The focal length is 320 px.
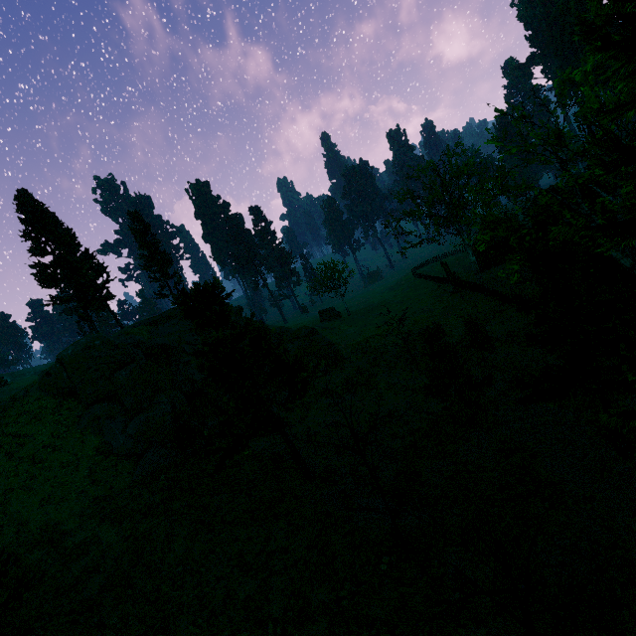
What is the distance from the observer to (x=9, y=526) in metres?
18.8

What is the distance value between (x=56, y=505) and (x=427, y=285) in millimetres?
53013

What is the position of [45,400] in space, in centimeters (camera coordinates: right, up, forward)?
(-2067, -629, 2409)

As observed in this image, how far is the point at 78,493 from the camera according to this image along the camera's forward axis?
66.5 ft

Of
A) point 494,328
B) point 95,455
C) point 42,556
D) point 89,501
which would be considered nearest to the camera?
point 42,556

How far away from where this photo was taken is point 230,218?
77312 mm

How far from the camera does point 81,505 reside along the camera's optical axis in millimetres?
19828

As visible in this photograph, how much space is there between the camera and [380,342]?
35.8 m

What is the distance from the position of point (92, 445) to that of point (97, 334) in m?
8.06

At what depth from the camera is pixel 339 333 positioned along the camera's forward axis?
150 ft

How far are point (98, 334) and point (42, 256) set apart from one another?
45.8ft

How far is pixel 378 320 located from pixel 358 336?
5493mm

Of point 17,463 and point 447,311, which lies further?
point 447,311

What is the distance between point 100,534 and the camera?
643 inches

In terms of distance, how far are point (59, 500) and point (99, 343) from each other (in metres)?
10.4

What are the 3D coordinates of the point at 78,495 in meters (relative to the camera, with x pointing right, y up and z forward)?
(-15.24, -11.26, 20.19)

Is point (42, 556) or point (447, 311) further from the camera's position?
point (447, 311)

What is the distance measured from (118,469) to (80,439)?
3.71 m

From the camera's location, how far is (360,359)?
32.8m

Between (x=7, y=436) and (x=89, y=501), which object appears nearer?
(x=89, y=501)

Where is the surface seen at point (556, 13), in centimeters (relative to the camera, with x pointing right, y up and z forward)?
(4879, 6244, 6519)

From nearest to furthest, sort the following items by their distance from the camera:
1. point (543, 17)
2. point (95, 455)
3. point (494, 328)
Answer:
point (95, 455), point (494, 328), point (543, 17)

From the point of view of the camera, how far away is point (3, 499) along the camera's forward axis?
778 inches
